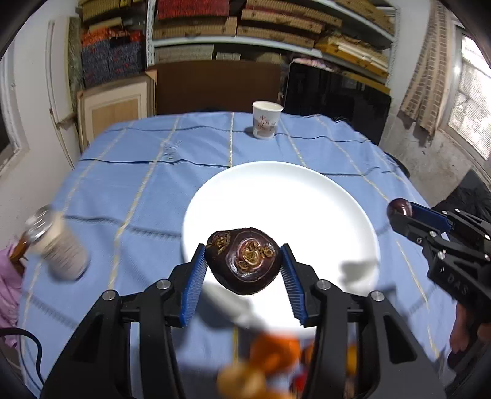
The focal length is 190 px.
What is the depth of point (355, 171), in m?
0.395
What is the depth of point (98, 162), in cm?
32.3
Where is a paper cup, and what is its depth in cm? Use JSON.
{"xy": [266, 111], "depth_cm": 38.9}
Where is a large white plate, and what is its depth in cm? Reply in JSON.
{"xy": [299, 207], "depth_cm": 28.2}
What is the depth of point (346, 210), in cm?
26.4
